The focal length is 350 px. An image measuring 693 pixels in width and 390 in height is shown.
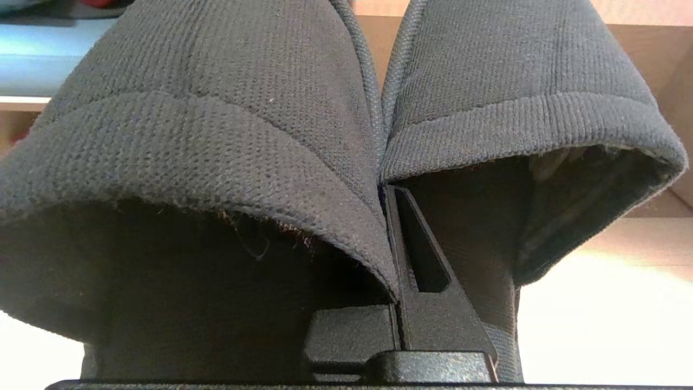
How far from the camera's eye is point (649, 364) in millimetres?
726

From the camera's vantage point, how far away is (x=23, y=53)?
638 millimetres

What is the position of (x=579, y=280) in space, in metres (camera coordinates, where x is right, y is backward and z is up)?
(0.583, -0.874, -0.212)

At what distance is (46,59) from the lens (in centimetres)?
64.3

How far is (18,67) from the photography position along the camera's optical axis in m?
0.650

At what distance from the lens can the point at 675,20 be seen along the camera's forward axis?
2.157ft

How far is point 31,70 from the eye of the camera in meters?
0.653

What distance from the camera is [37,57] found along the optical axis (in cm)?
64.0

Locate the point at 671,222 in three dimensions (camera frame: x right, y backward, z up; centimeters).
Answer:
(95.5, -101.9, -7.6)

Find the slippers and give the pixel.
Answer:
(217, 135)

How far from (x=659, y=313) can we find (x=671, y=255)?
0.219 meters

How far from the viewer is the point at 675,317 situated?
80.3 centimetres

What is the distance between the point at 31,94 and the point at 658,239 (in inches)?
61.45

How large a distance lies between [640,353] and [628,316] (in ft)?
0.294
